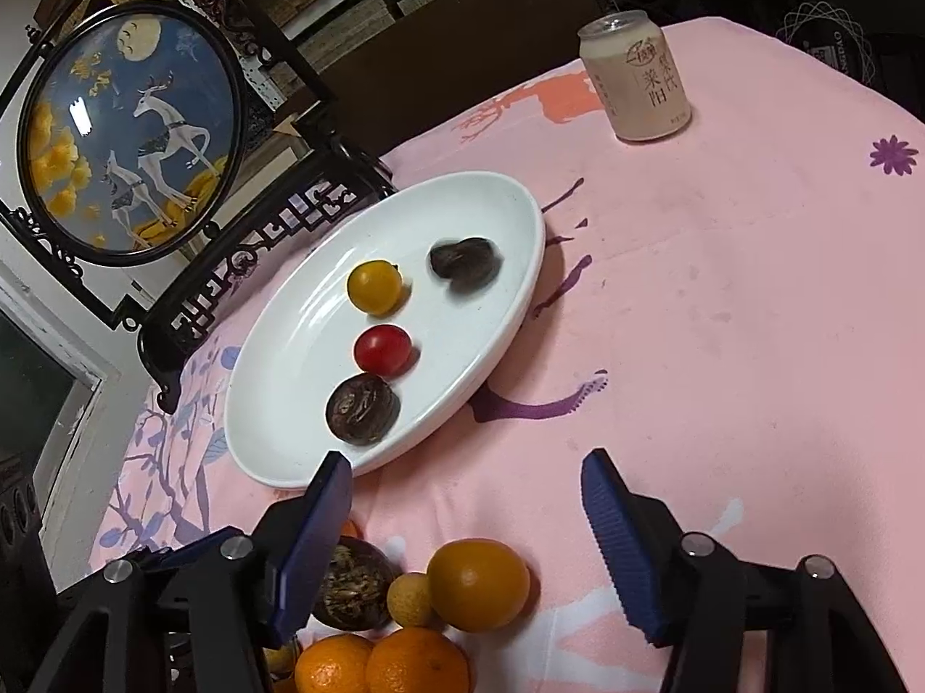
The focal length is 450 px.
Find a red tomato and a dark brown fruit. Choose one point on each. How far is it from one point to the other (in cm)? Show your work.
Red tomato: pixel (381, 347), depth ≈ 24.3 cm
Dark brown fruit: pixel (360, 407), depth ≈ 22.4 cm
Offset in the image plane ≈ 3.1 cm
Depth offset = 24.3 - 22.4 = 1.9 cm
Total distance = √(offset in the image plane² + depth offset²) = √(3.1² + 1.9²) = 3.6 cm
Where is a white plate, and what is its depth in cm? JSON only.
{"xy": [296, 354], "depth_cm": 33.7}
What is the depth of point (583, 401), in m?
0.190
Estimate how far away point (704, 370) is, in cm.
16.4
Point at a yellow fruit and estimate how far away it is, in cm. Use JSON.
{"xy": [477, 580], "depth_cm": 13.5}
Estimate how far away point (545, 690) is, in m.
0.121
